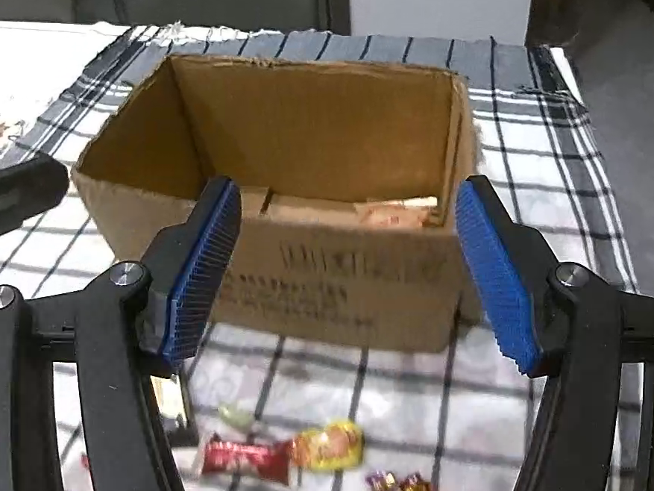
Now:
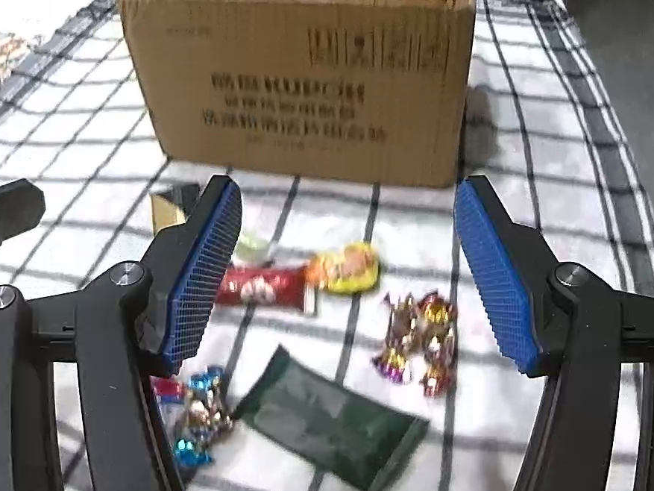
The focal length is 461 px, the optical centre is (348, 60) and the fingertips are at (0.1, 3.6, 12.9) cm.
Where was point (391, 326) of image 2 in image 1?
out of view
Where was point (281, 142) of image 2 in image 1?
[261, 313]
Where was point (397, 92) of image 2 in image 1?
[384, 295]
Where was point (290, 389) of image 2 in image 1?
out of view
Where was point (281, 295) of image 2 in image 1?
[265, 471]
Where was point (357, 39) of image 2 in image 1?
[338, 255]
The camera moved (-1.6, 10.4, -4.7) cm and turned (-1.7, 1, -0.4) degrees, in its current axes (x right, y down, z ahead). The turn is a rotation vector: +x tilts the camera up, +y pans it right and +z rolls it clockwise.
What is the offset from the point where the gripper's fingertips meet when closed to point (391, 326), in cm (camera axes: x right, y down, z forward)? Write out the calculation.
In image 1: out of view, so can't triangulate
Estimated depth ≈ 22.4 cm
Right of the camera ≈ 2.4 cm
Down from the camera ≈ 14.7 cm
From the fingertips = (right, down, depth) − fingertips = (2.4, 14.7, 22.4) − (0.1, 3.6, 12.9) = (2.3, 11.1, 9.5) cm
Would the fingertips close on that exact spot? no
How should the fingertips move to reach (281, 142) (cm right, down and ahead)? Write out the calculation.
In image 1: (261, 313)
Lens distortion: too large to triangulate
Estimated depth ≈ 32.4 cm
Right of the camera = (x − centre x) × depth / focal length = (281 − 348) × 32.4 / 461 = -4.7 cm
Down from the camera = (y − centre y) × depth / focal length = (142 − 60) × 32.4 / 461 = 5.8 cm
From the fingertips = (right, down, depth) − fingertips = (-4.7, 5.8, 32.4) − (0.1, 3.6, 12.9) = (-4.8, 2.2, 19.5) cm
Would the fingertips close on that exact spot? no
